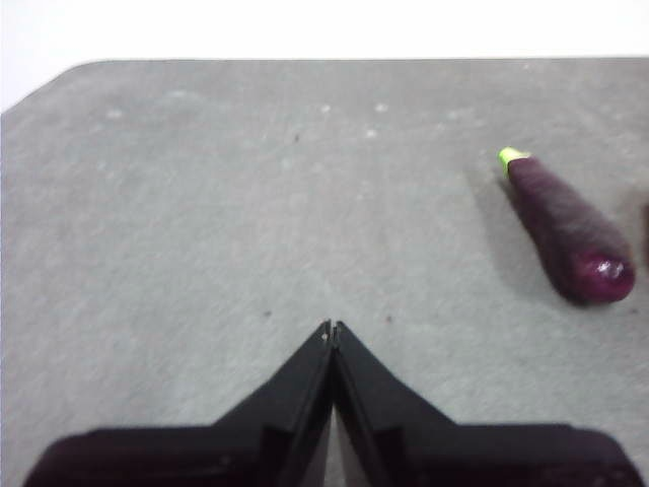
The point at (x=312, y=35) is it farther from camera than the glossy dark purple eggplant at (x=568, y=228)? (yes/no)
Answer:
Yes
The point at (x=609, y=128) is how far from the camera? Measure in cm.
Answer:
~49.2 cm
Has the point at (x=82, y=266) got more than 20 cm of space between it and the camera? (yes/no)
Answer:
Yes
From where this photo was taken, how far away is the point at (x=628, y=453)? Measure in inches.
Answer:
~8.2 in
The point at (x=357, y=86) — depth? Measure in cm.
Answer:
~60.9 cm
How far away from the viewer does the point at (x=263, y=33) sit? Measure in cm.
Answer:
~68.2 cm
